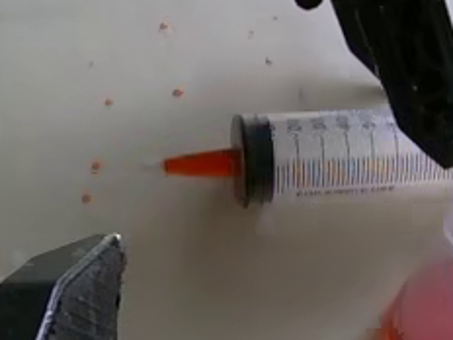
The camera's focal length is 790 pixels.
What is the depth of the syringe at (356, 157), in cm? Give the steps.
Physical span ≈ 3.2 cm
Endpoints: (354, 110), (359, 194)
Span in pixels = sqrt((359 - 354)^2 + (194 - 110)^2) = 84 px
Depth = focal length * physical span / span in pixels = 790 * 3.2 / 84 = 30.1 cm
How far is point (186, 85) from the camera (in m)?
0.321
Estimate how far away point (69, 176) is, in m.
0.297
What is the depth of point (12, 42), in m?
0.321
